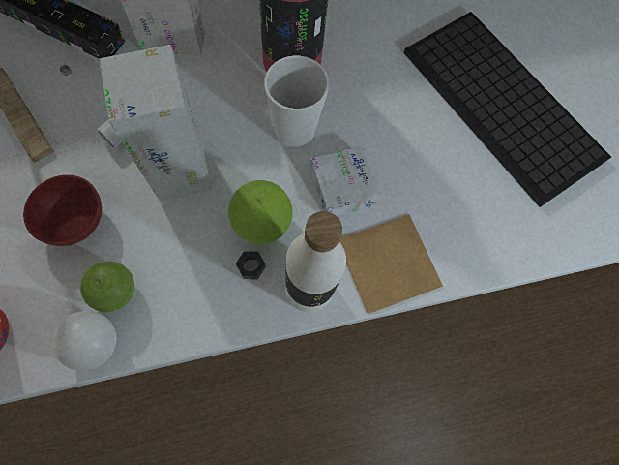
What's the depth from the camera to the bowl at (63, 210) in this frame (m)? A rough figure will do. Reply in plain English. About 0.61 metres from the camera.
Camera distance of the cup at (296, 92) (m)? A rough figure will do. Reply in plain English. The depth is 0.63 metres.
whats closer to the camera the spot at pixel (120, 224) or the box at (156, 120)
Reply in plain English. The box at (156, 120), by the look of it.
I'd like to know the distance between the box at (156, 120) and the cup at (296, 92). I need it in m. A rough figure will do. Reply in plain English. It's about 0.23 metres.
